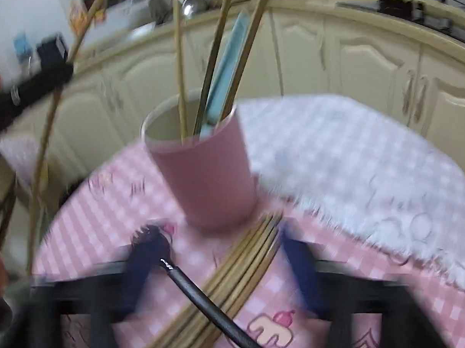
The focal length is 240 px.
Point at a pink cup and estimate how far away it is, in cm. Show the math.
Position in the image: (207, 174)
Edges: (165, 180), (243, 142)
Span in the image = sqrt((243 - 165)**2 + (180 - 142)**2) = 87 px
True span ~ 7.0 cm
Depth = focal length * true span / span in the image = 240 * 7.0 / 87 = 19.3 cm
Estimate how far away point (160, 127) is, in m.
0.208
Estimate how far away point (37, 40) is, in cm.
103.8
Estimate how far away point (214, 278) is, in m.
0.186
